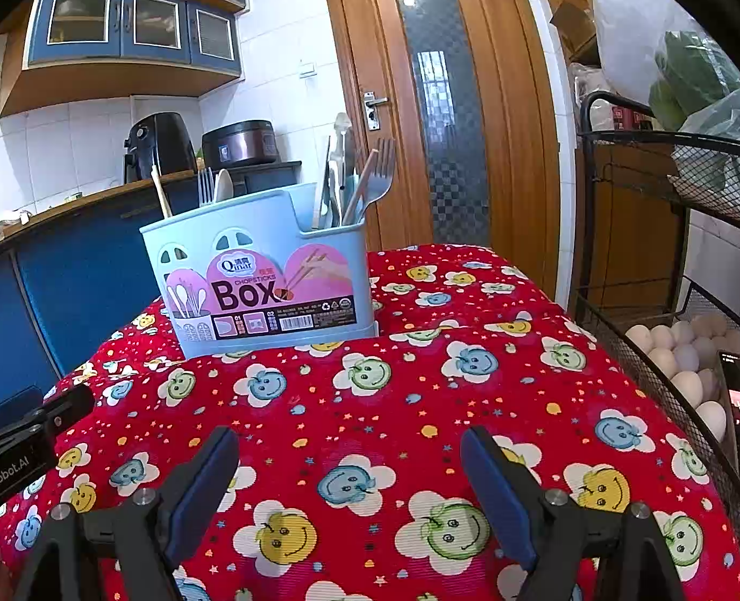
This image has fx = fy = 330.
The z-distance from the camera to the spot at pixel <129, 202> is 62.0 cm.
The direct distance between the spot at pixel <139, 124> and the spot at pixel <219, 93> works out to 69.4 cm.
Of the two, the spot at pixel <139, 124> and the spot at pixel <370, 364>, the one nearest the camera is the spot at pixel <370, 364>.
